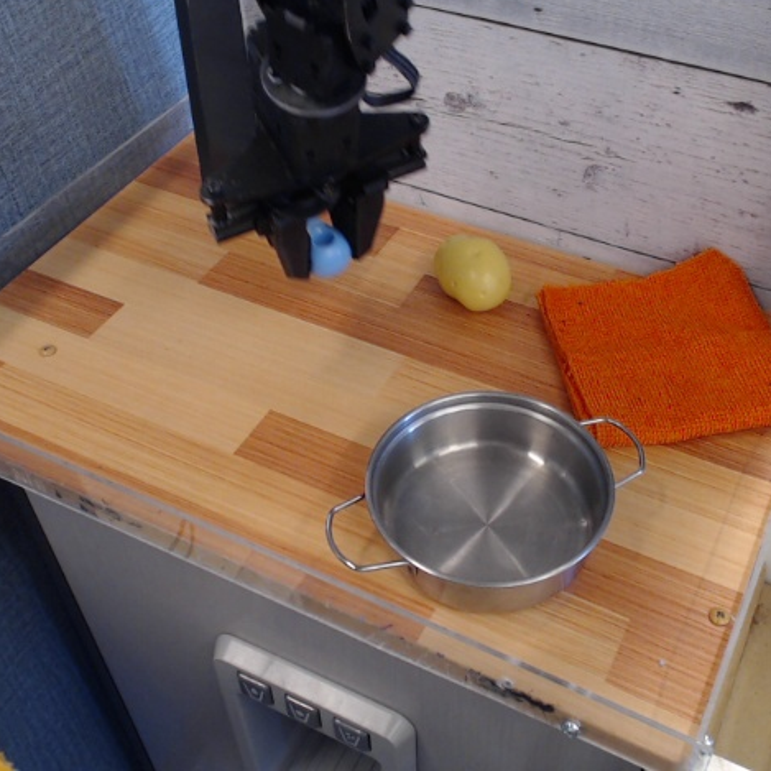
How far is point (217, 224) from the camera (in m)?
0.415
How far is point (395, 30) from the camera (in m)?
0.367
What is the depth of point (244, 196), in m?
0.401
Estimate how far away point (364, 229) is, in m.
0.450
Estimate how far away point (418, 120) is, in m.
0.428
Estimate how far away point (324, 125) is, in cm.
38.5
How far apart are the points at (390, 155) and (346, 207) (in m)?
0.033
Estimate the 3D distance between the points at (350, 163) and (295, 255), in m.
0.052
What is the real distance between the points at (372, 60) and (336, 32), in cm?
2.2
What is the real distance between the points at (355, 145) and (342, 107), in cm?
3.6
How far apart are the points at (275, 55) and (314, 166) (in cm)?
5.2
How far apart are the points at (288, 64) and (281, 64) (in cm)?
0.3
